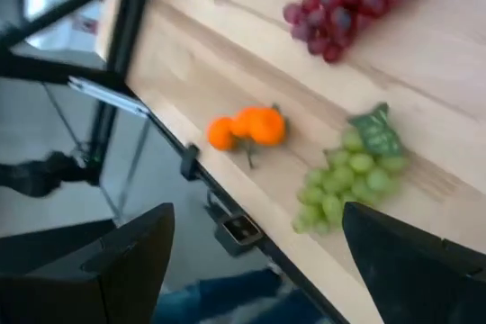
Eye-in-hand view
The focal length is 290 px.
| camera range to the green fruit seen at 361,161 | 247 mm |
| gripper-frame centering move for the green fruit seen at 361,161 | right 101 mm, down 29 mm |
